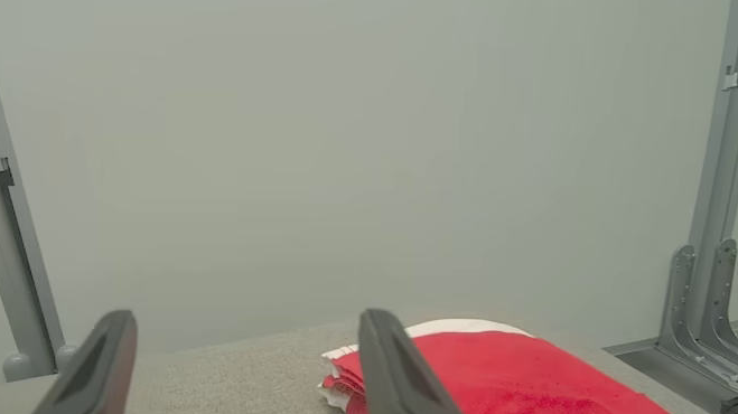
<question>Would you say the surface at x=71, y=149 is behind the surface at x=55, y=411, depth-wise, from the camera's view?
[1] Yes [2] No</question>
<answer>1</answer>
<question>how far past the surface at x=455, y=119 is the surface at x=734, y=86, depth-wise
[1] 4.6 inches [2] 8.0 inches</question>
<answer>1</answer>
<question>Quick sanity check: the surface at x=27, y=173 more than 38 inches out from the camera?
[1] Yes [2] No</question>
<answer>2</answer>
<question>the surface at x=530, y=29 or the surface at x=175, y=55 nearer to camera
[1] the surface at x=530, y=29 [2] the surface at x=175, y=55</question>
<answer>2</answer>
